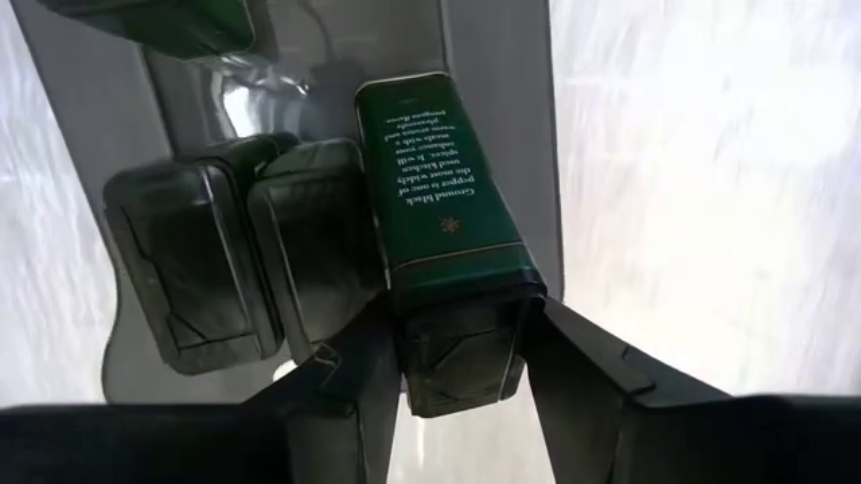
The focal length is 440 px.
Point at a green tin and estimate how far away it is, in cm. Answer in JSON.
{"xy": [464, 277], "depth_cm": 8.6}
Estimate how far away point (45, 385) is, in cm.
19.9
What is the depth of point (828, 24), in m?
0.22
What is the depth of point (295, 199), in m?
0.11
